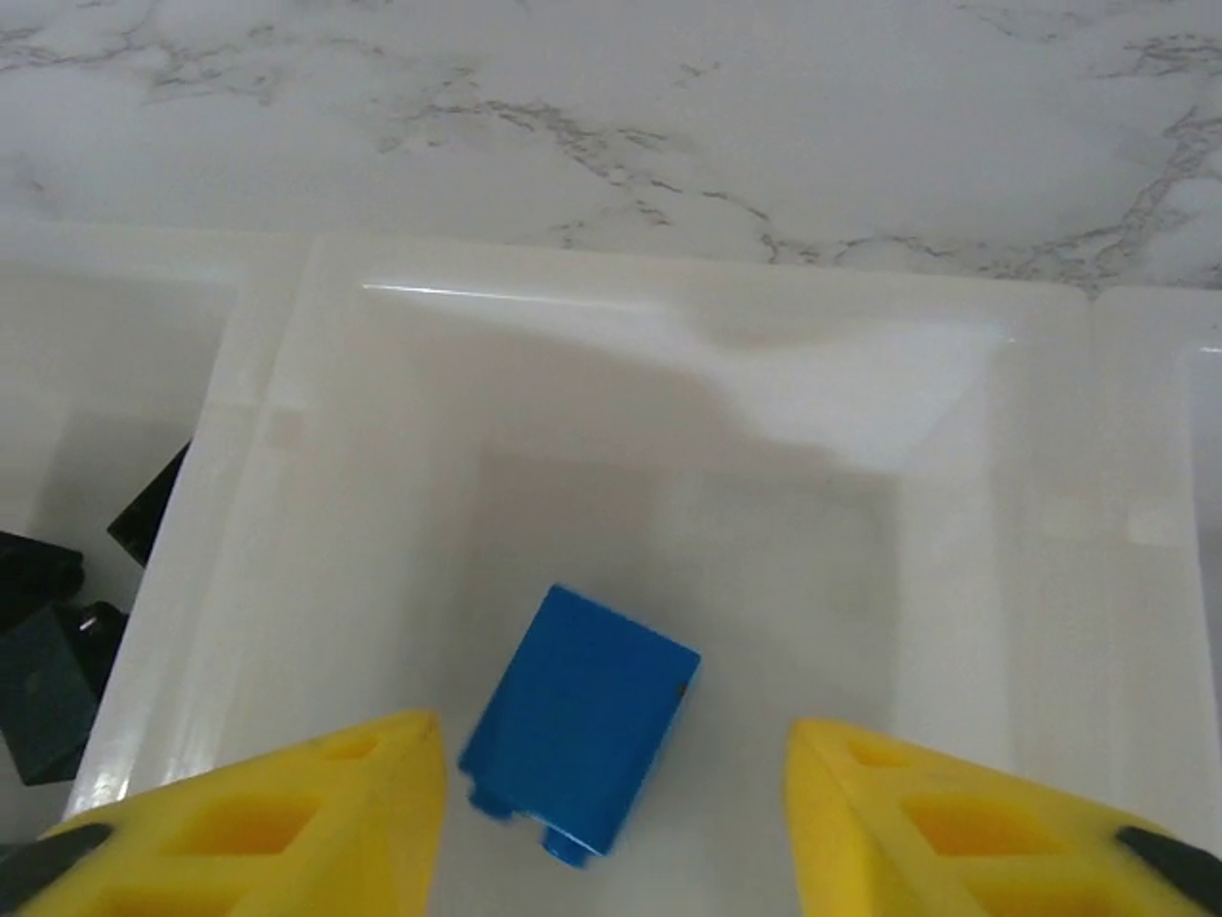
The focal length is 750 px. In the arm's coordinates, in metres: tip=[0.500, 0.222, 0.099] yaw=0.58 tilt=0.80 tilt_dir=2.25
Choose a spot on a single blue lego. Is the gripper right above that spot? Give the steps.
Single blue lego: at (577, 723)
Where the gripper would land: (642, 755)
Gap right in the image ≈ -0.011 m
Gap up in the image ≈ 0.005 m
Image right, in the arm's axes = (cos(yaw), sin(yaw)) = (cos(0.58), sin(0.58)) = (0.836, 0.548)
Image up, in the arm's axes = (-sin(yaw), cos(yaw)) = (-0.548, 0.836)
Move = gap right · image right + gap up · image up = -0.011 · (0.836, 0.548) + 0.005 · (-0.548, 0.836) = (-0.012, -0.002) m
Target = tip + move = (0.500, 0.222) + (-0.012, -0.002) = (0.488, 0.220) m
Distance to move = √((-0.012)² + (-0.002)²) = 0.012 m
Lined up (within 0.02 m)? 0.012 < 0.02, so yes
